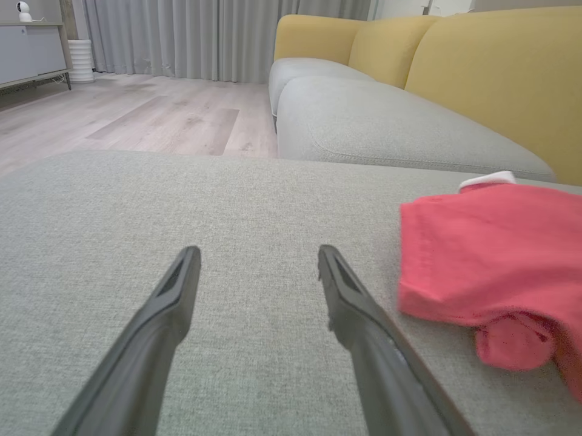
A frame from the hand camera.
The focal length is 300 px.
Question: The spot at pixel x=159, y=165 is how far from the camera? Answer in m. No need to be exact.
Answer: about 0.36 metres

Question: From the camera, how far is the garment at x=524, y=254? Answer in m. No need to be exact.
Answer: about 0.17 metres

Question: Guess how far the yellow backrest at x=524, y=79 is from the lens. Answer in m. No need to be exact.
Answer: about 0.86 metres

